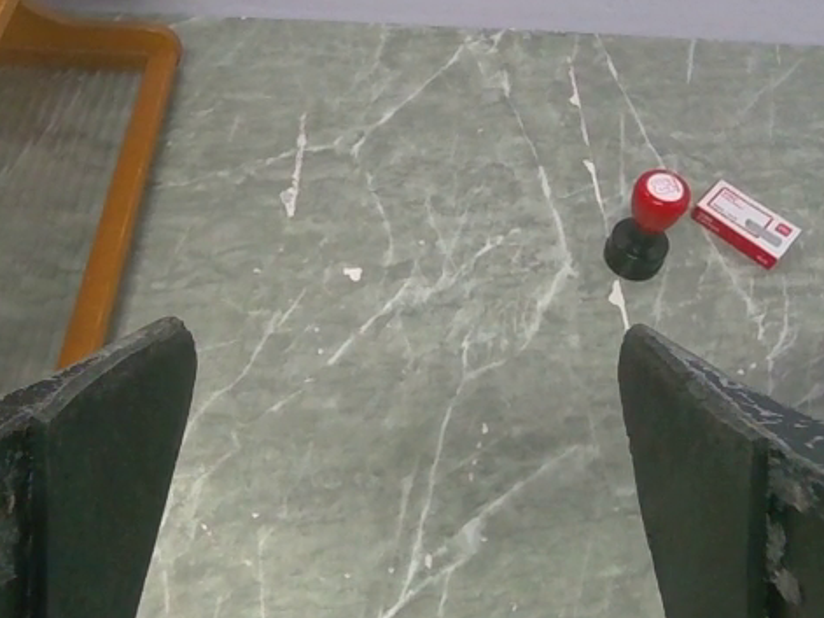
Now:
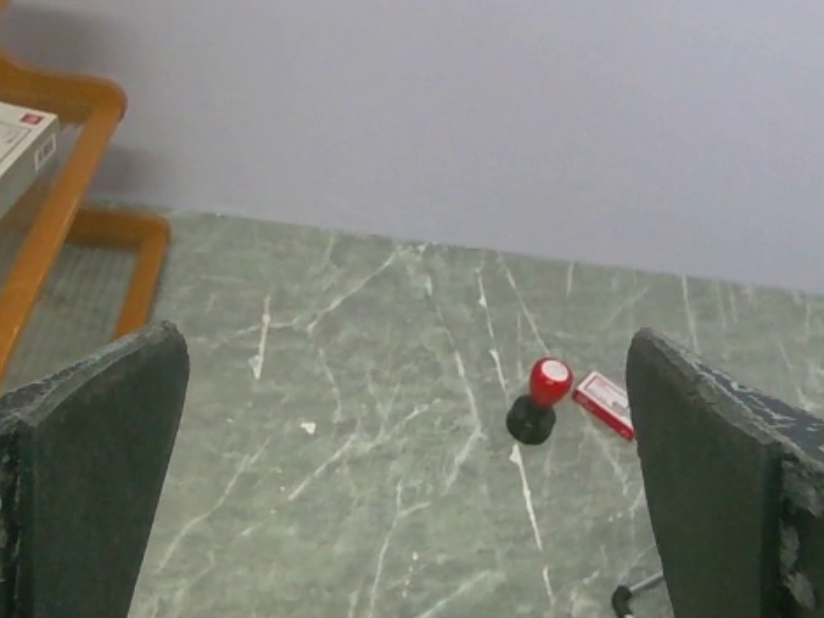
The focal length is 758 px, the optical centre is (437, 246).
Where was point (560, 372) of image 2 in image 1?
[673, 188]
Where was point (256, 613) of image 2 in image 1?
[288, 505]
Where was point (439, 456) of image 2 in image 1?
[517, 300]
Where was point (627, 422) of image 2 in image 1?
[764, 246]
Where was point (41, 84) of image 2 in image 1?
out of view
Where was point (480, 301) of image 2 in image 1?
[572, 100]
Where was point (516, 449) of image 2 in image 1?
[617, 286]
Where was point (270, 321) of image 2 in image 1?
[306, 144]
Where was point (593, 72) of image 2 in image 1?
out of view
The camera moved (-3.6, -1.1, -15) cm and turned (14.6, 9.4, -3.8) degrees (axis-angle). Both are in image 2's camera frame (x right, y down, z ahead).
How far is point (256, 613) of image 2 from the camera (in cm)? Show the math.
In image 1: (288, 505)
Lens distortion: small
Corrected for the turn = (288, 505) rotated by (-14.6, -9.4, 3.8) degrees = (94, 752)
Disparity in x = 94 - 256 = -162 px
Pixels from centre = 94 - 437 = -343 px
Depth = (focal length * move right - pixels from centre * move ahead) / disparity = (758 * (-3.6) - (-343) * (-15)) / (-162) = (-2728.8 - 5145) / (-162) = -7873.8 / (-162) = 48.6 cm
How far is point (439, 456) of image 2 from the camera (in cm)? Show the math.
In image 1: (517, 300)
Lens distortion: small
Corrected for the turn = (517, 300) rotated by (-14.6, -9.4, 3.8) degrees = (382, 503)
Disparity in x = 382 - 439 = -57 px
Pixels from centre = 382 - 437 = -55 px
Depth = (focal length * move right - pixels from centre * move ahead) / disparity = (758 * (-3.6) - (-55) * (-15)) / (-57) = (-2728.8 - 825) / (-57) = -3553.8 / (-57) = 62.3 cm
